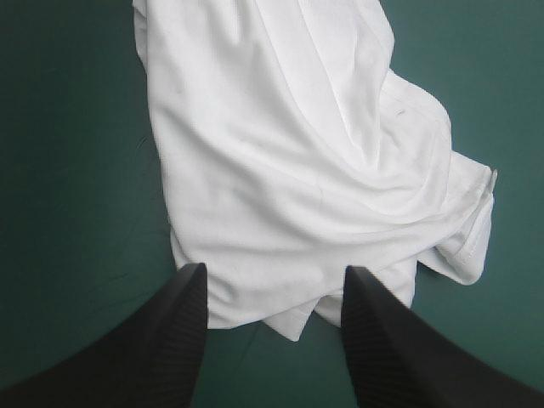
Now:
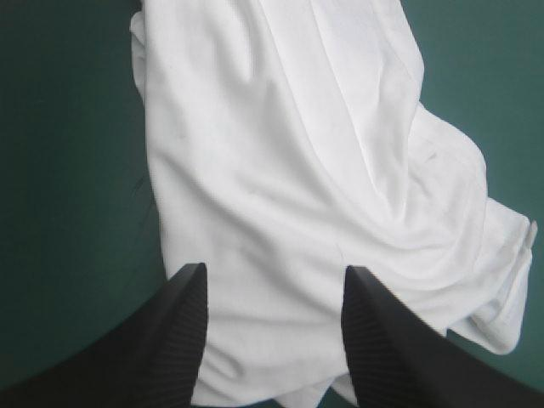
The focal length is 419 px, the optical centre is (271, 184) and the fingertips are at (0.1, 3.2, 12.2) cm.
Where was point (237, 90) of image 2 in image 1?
[227, 52]
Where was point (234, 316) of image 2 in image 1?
[228, 247]
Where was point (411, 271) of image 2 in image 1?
[384, 208]
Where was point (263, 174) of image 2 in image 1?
[251, 124]
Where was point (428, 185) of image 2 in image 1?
[398, 137]
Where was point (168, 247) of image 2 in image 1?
[169, 187]
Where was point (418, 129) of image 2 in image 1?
[389, 90]
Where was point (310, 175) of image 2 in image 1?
[293, 124]
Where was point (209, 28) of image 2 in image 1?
[202, 0]
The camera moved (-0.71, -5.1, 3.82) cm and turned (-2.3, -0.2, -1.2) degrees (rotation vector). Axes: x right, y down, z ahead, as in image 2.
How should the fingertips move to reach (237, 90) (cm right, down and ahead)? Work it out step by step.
Match in image 1: (227, 52)
Lens distortion: small
Corrected for the turn = (227, 52) rotated by (2.3, 0.2, 1.2) degrees = (231, 32)
Disparity in y = 32 - 90 = -58 px
Pixels from centre = 32 - 184 = -152 px
Depth = (focal length * move down - pixels from centre * move ahead) / disparity = (419 * (-5.1) - (-152) * 3.82) / (-58) = (-2136.9 - (-580.64)) / (-58) = -1556.26 / (-58) = 26.8 cm
Right of the camera = (x - centre x) * depth / focal length = (237 - 271) * 26.8 / 419 = -2.2 cm
Down from the camera = (y - centre y) * depth / focal length = (90 - 184) * 26.8 / 419 = -6.0 cm
Offset = (right, down, depth) - fingertips = (-2.2, -6.0, 26.8) - (0.1, 3.2, 12.2) = (-2.3, -9.2, 14.6) cm
Between the fingers? no
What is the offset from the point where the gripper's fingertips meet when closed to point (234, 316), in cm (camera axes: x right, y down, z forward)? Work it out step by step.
Match in image 1: (228, 247)
Lens distortion: small
Corrected for the turn = (228, 247) rotated by (2.3, 0.2, 1.2) degrees = (229, 229)
Disparity in y = 229 - 316 = -87 px
Pixels from centre = 229 - 184 = 45 px
Depth = (focal length * move down - pixels from centre * move ahead) / disparity = (419 * (-5.1) - 45 * 3.82) / (-87) = (-2136.9 - 171.9) / (-87) = -2308.8 / (-87) = 26.5 cm
Right of the camera = (x - centre x) * depth / focal length = (234 - 271) * 26.5 / 419 = -2.3 cm
Down from the camera = (y - centre y) * depth / focal length = (316 - 184) * 26.5 / 419 = 8.3 cm
Offset = (right, down, depth) - fingertips = (-2.3, 8.3, 26.5) - (0.1, 3.2, 12.2) = (-2.4, 5.1, 14.3) cm
Between the fingers? no
